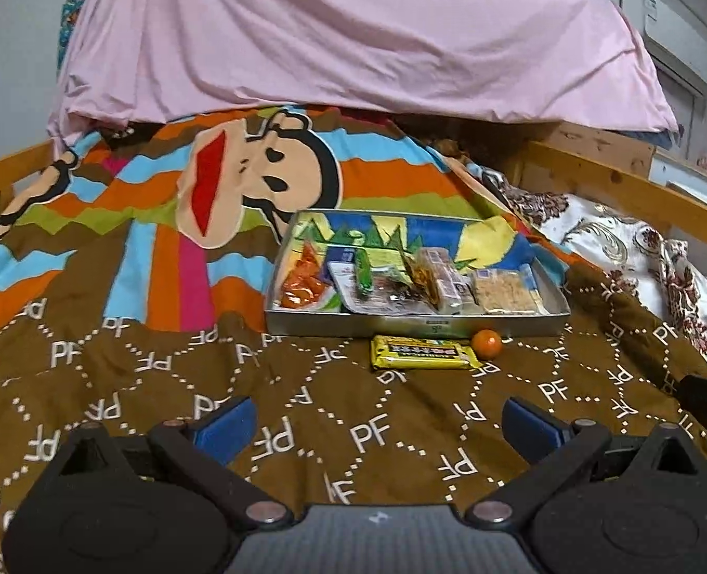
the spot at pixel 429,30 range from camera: 70.3 cm
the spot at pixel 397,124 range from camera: 85.1 cm
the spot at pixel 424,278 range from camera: 47.1 cm
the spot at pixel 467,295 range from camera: 44.0 cm
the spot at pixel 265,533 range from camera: 5.3 cm
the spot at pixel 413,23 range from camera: 70.4 cm
